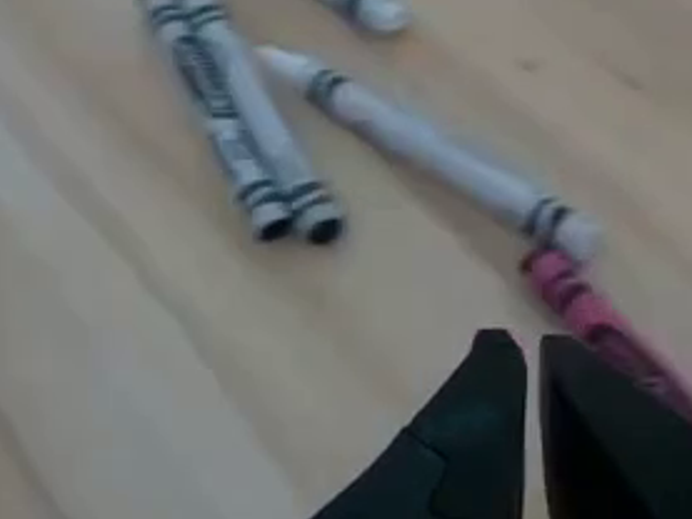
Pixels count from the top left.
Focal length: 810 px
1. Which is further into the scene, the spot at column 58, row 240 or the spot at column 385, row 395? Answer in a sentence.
Comparing how far the spot at column 58, row 240 and the spot at column 385, row 395 are from the camera, the farther is the spot at column 58, row 240.
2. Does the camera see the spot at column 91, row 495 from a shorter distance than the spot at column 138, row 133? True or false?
True.
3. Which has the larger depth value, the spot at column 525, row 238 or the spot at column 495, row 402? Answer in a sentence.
Comparing the spot at column 525, row 238 with the spot at column 495, row 402, the object at greater depth is the spot at column 525, row 238.
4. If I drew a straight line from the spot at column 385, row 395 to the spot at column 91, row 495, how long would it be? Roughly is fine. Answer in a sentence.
The Euclidean distance from the spot at column 385, row 395 to the spot at column 91, row 495 measures 6 cm.
